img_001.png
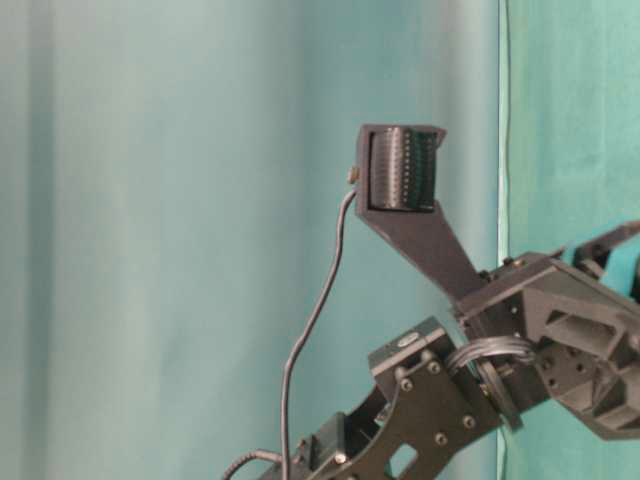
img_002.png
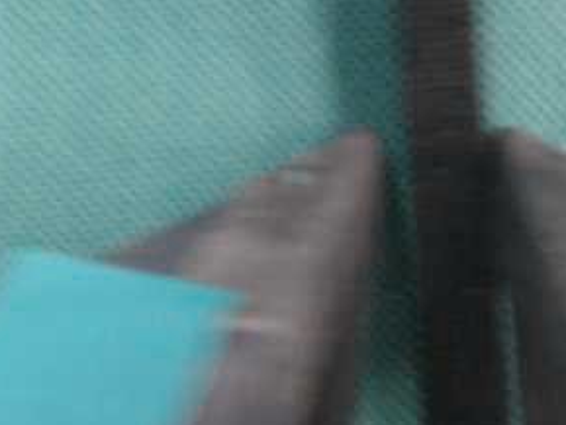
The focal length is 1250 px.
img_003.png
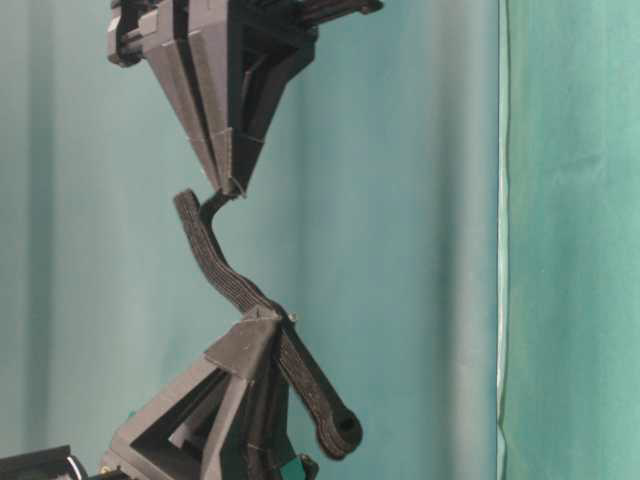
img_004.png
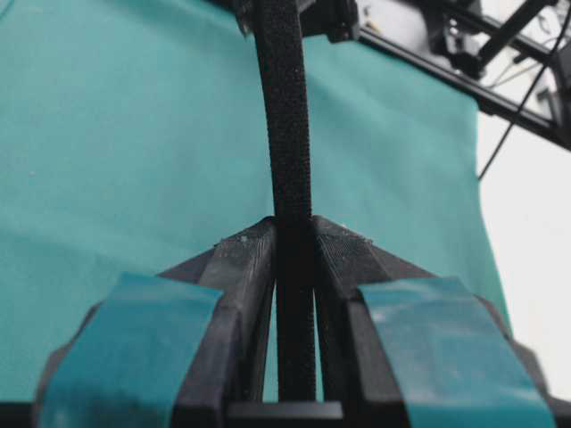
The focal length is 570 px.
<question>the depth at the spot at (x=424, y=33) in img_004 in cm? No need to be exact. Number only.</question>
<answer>69</answer>
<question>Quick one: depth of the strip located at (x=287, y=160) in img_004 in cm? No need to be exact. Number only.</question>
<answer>14</answer>
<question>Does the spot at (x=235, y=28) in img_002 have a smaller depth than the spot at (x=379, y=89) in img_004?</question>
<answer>Yes</answer>
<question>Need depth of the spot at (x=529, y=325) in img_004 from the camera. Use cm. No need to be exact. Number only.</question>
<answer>48</answer>
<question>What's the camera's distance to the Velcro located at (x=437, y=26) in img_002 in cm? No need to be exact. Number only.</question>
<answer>15</answer>
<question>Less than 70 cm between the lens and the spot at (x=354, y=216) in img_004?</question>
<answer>Yes</answer>
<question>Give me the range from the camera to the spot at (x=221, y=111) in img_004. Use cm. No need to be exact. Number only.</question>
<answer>46</answer>
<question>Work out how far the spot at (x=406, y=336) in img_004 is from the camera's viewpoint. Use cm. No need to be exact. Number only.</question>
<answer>7</answer>
